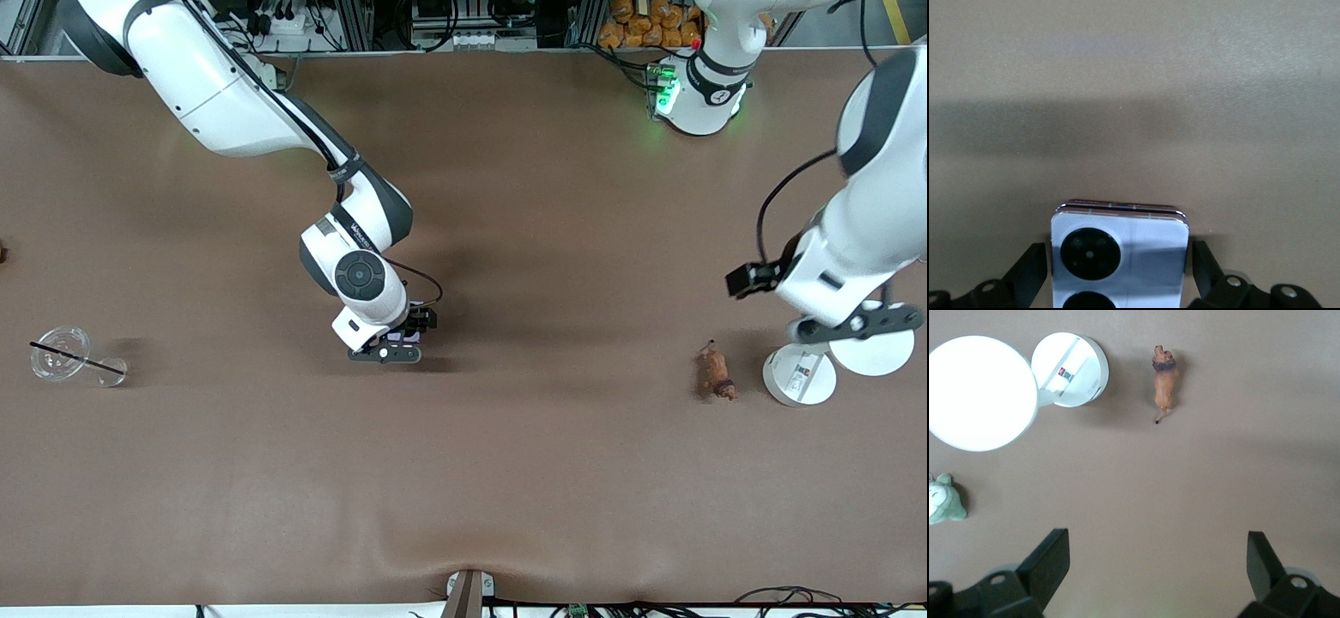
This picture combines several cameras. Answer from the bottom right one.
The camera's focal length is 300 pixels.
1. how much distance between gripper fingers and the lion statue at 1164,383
approximately 12.5 in
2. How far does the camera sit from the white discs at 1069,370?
approximately 19.0 in
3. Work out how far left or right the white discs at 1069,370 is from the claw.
6.4 in to the left
